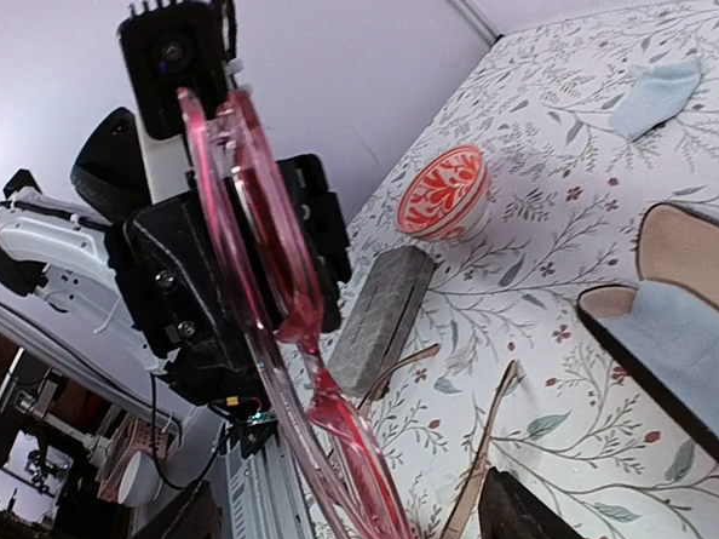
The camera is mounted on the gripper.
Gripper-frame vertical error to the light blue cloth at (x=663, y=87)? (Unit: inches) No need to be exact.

Move the gripper 5 in up.

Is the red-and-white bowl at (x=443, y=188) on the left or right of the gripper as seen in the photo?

My answer: right.

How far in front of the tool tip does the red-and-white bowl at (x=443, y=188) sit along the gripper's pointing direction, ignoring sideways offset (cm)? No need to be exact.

38 cm along the approach axis.

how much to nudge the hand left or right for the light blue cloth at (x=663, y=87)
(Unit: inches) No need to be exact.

Approximately 11 in right.

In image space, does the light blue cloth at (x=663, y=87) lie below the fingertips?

No.

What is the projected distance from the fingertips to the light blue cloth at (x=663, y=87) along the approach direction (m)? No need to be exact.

Looks like 0.25 m.

